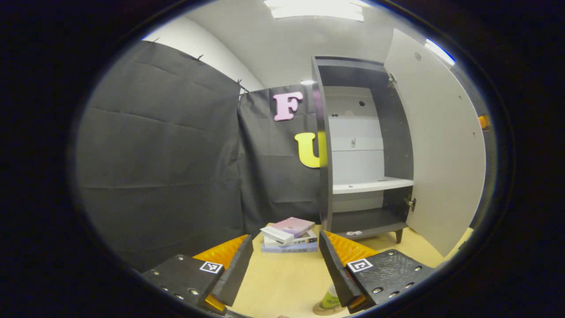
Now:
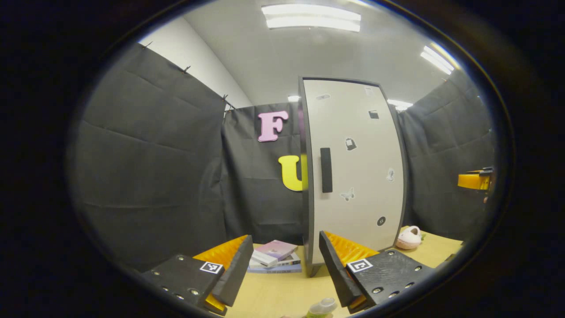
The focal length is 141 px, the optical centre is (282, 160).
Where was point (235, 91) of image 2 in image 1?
[247, 76]
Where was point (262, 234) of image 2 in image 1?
[279, 212]
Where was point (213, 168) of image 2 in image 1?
[230, 147]
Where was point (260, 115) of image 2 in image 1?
[275, 96]
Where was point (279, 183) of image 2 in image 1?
[295, 159]
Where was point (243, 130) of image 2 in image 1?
[259, 110]
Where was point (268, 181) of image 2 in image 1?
[285, 158]
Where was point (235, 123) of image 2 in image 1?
[250, 104]
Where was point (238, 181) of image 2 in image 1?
[255, 159]
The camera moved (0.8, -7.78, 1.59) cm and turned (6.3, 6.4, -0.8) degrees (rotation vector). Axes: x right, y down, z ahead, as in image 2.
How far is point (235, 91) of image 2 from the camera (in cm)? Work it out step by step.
Same point in image 1: (247, 76)
Lens distortion: too large to triangulate
Depth ≈ 218.4 cm
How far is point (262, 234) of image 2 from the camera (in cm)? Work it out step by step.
Same point in image 1: (279, 212)
Lens distortion: too large to triangulate
Depth ≈ 92.9 cm
